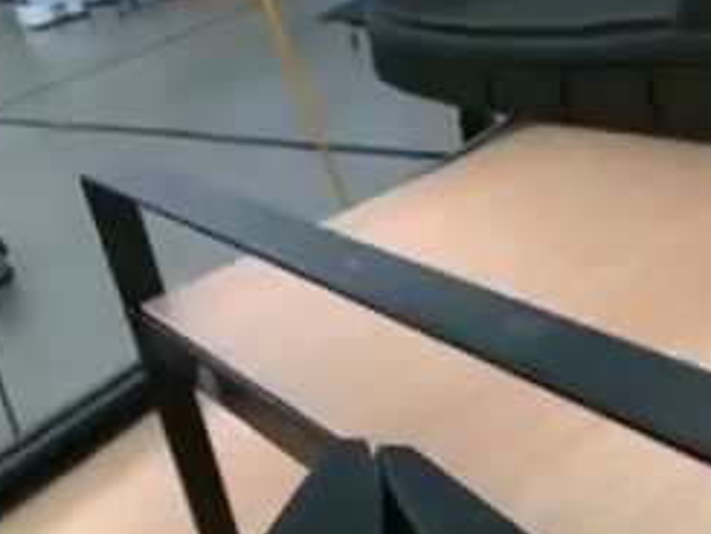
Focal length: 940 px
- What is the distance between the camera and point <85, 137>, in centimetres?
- 416.7 centimetres.
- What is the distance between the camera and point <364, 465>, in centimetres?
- 9.7 centimetres.
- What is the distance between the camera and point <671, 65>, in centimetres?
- 62.6 centimetres.
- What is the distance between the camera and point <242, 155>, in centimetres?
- 355.5 centimetres.
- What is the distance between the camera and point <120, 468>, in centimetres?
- 42.2 centimetres.
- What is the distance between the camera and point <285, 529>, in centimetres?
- 8.0 centimetres.
